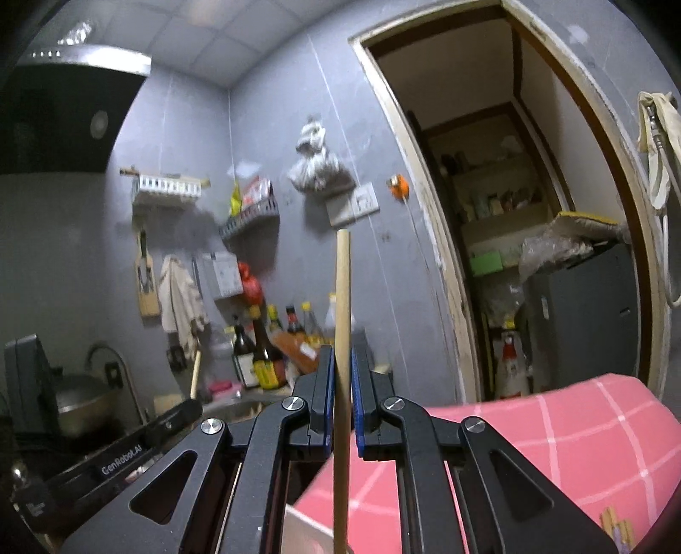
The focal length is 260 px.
Give the 3D distance separating point x=364, y=137 and point x=496, y=255. No need to be exact. Don't use digits.
=> One hundred thirty-one centimetres
Which sits further from the lens, point x=440, y=182 or point x=364, y=137?
=> Point x=440, y=182
In this picture, how far from the camera is point x=114, y=250? No need to be exact. Don't use digits.
=> Sixty centimetres
What distance is point x=221, y=406 from the camera at? No need to be exact. Don't use digits.
=> Sixty-eight centimetres
Along the viewing direction, how far away is point x=341, y=166? No need to be exact. Don't use digits.
=> Seventy-four centimetres
